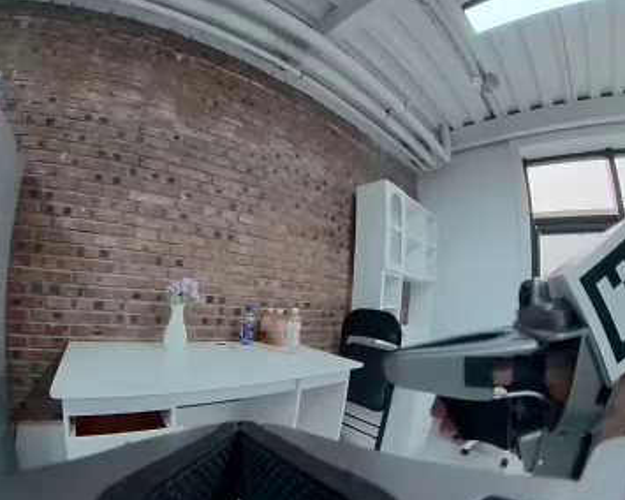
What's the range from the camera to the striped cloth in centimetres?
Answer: Not in the image
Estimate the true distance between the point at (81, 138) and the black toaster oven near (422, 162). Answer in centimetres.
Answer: Black toaster oven not found
Find the open drawer. Give the pixel, then the depth in centimetres.
Answer: (117, 421), 54.7 cm
